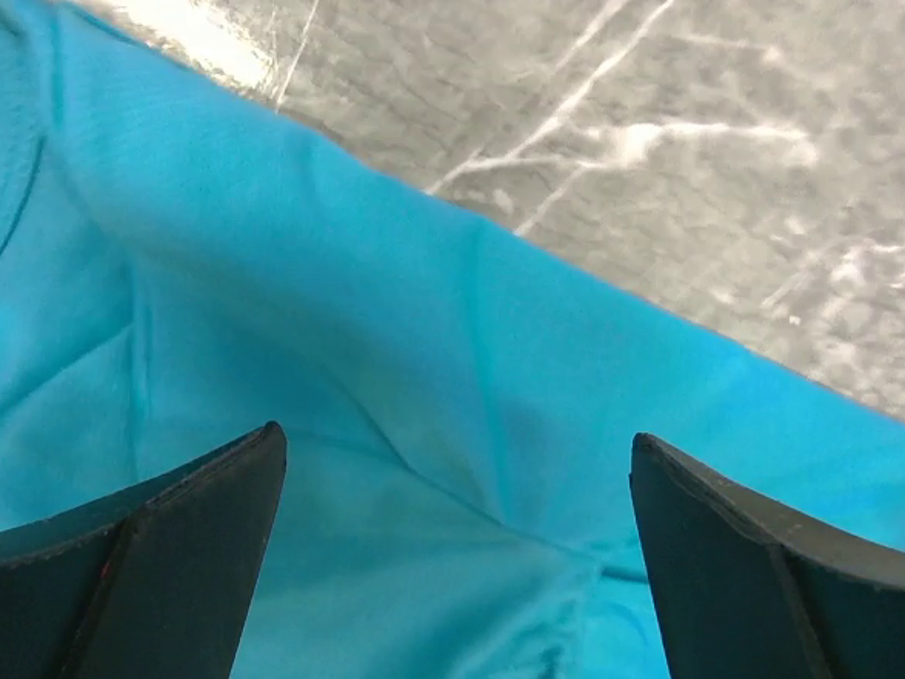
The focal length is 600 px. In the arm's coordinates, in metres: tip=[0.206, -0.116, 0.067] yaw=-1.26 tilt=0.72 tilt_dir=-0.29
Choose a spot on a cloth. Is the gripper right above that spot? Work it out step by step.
Cloth: pixel (376, 341)
Spot straight below the gripper: (395, 388)
Offset right in the image ≈ -0.005 m
Offset up in the image ≈ 0.016 m
Image right, in the arm's axes = (cos(yaw), sin(yaw)) = (cos(-1.26), sin(-1.26)) = (0.306, -0.952)
Image up, in the arm's axes = (-sin(yaw), cos(yaw)) = (0.952, 0.306)
Move = offset right · image right + offset up · image up = -0.005 · (0.306, -0.952) + 0.016 · (0.952, 0.306) = (0.014, 0.010) m
Goal = tip + move = (0.206, -0.116) + (0.014, 0.010) = (0.220, -0.106) m
Length of the move = √(0.014² + 0.010²) = 0.017 m
Lined up (within 0.02 m)? 0.017 < 0.02, so yes
